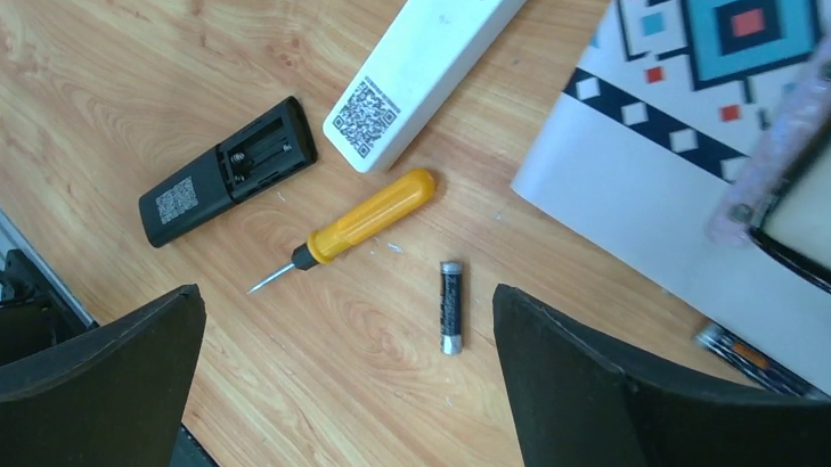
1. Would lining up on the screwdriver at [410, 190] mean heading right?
yes
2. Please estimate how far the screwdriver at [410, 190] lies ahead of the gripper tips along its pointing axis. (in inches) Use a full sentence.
The forward offset of the screwdriver at [410, 190] from the gripper's fingertips along the approach axis is 3.0 in.
